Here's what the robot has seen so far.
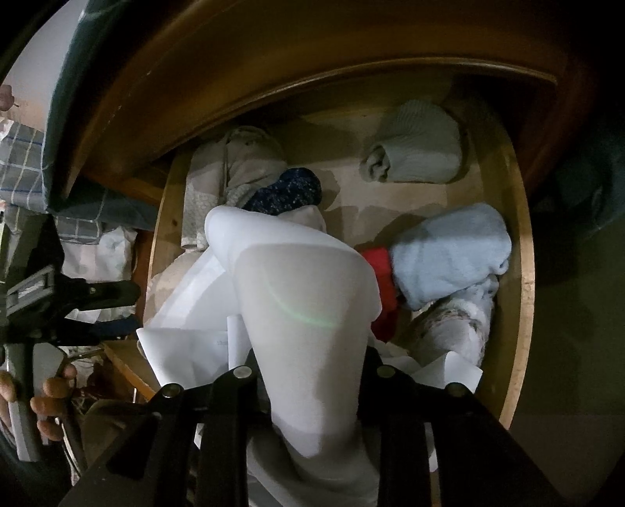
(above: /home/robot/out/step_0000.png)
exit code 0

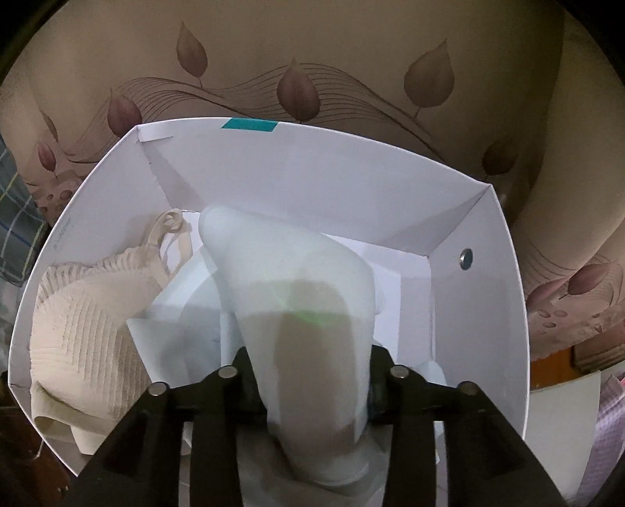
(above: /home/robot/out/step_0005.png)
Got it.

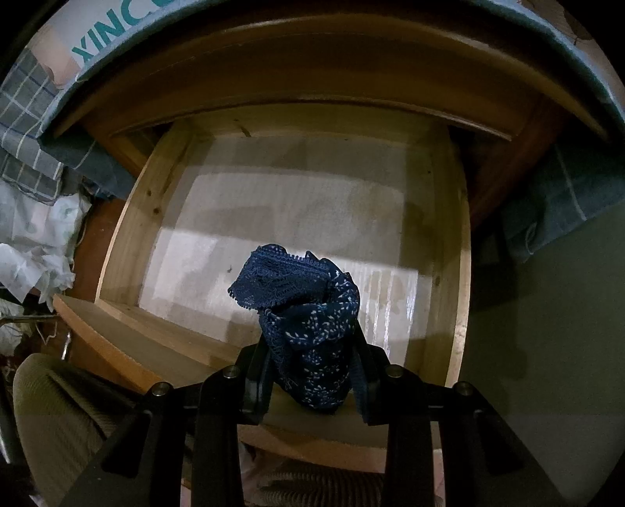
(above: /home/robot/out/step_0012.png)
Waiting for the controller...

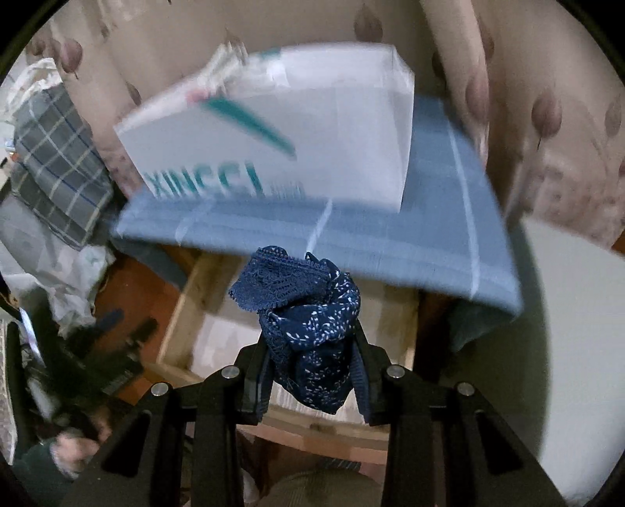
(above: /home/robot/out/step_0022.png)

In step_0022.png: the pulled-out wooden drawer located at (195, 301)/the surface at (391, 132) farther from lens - The pulled-out wooden drawer located at (195, 301)
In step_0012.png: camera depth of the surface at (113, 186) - 0.257 meters
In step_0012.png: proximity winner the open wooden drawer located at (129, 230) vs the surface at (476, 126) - The surface at (476, 126)
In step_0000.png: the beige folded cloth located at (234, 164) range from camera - 0.216 meters
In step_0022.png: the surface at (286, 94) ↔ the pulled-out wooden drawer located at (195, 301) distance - 0.373 meters
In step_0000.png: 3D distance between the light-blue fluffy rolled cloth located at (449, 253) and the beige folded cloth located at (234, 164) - 0.205 meters
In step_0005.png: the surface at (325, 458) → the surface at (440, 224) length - 0.195 meters
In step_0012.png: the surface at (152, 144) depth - 0.248 meters
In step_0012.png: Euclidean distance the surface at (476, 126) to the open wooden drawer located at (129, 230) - 0.362 meters
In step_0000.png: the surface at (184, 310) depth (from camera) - 0.131 meters
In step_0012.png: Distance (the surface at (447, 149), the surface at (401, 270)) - 0.144 meters
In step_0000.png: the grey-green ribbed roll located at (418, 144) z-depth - 0.166 meters
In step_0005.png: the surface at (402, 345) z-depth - 0.197 meters
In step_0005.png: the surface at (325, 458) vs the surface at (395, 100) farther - The surface at (395, 100)
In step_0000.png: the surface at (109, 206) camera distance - 0.226 meters
